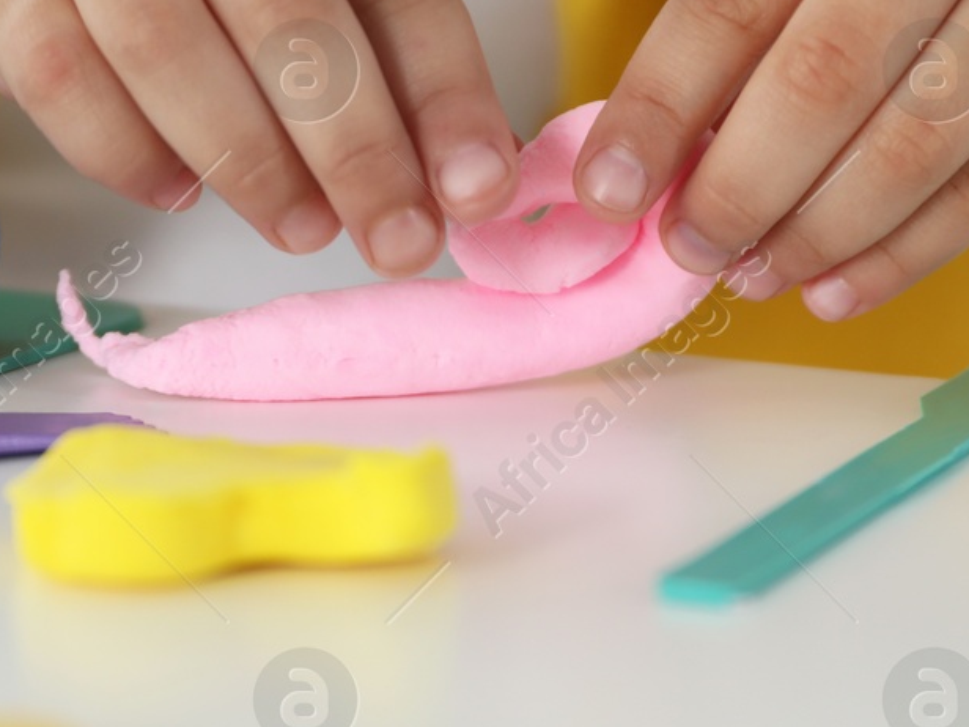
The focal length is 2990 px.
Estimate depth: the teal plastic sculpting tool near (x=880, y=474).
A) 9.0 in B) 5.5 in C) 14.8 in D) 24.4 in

C

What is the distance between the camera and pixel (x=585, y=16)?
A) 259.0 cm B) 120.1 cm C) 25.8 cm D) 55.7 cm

D

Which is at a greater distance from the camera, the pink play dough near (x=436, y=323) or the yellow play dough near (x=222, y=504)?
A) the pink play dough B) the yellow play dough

A

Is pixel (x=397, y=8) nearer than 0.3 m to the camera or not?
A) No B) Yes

A

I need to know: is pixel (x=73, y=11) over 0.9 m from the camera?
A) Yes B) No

B

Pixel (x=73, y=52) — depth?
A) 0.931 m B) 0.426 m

B

